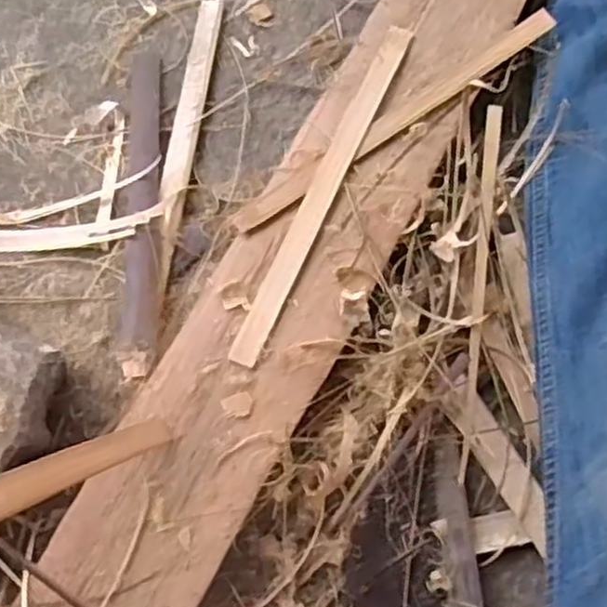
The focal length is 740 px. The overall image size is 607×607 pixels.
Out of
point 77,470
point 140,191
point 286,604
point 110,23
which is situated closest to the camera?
point 77,470

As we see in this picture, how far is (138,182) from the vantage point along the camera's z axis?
70.0 centimetres

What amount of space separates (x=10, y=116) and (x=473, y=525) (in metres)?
0.591

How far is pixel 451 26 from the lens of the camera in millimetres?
685

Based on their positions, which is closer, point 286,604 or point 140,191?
point 286,604

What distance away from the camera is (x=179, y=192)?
69.6 cm

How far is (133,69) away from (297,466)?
43.6 cm

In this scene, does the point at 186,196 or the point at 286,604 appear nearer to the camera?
the point at 286,604

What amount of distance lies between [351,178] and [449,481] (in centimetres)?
27.2

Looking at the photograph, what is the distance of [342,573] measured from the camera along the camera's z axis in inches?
23.70

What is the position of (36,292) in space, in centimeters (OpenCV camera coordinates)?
(-25.2, -1.0, 69.7)

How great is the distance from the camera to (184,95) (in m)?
0.737

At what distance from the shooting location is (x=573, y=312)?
0.556 metres

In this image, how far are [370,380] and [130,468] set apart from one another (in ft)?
0.685

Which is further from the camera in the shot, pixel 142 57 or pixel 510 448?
pixel 142 57

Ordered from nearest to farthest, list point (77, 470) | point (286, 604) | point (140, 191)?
point (77, 470) → point (286, 604) → point (140, 191)

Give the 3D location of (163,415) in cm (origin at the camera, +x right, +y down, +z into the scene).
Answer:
(-11.5, 9.2, 60.5)

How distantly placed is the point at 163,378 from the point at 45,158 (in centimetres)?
28.0

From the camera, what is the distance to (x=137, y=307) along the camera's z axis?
25.96 inches

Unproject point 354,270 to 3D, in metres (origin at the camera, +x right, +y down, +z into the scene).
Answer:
(0.043, -0.027, 0.630)

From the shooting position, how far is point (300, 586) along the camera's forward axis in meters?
0.601

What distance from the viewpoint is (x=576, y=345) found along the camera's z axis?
541 mm

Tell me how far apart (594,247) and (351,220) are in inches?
7.74
